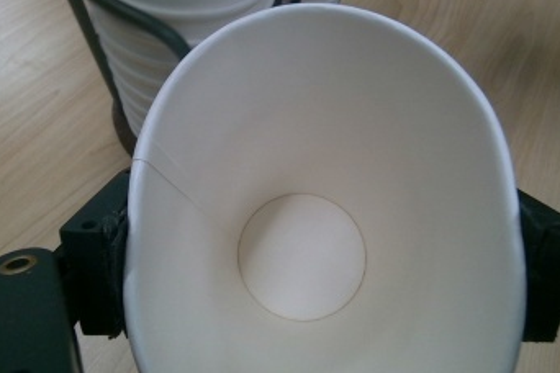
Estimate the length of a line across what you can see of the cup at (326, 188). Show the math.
Physical span ~ 8.0 cm
Edges: (130, 188), (514, 188)
Apparent span = 514 - 130 = 384 px
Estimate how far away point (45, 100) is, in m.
0.256
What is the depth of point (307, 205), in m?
0.153
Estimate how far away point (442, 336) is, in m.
0.078
